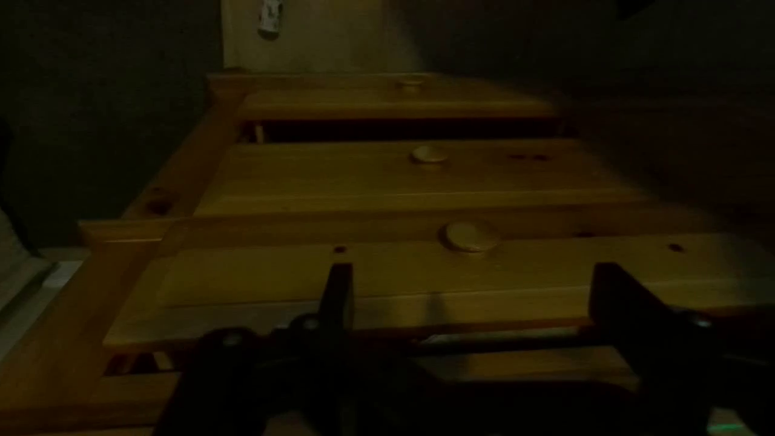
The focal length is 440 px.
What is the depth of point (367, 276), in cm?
34.3
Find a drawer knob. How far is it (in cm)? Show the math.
Location: (472, 237)
Endpoints: (444, 236), (499, 236)
Size in the image = 499 - 444 = 55 px
Real size ≈ 4.6 cm
Depth = focal length · real size / size in the image = 440 · 4.6 / 55 = 36.8 cm
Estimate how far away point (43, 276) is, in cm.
98.4
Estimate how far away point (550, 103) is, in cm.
69.6
